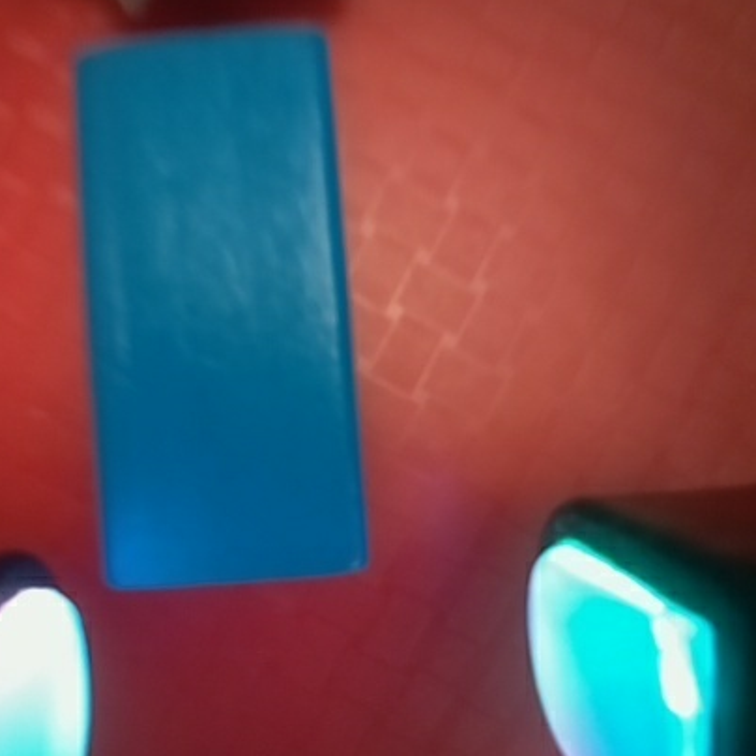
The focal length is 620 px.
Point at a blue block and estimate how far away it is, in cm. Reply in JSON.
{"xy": [216, 259], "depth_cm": 6.8}
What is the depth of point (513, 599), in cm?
8.1
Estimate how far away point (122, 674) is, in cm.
8.0
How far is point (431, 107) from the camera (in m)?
0.081
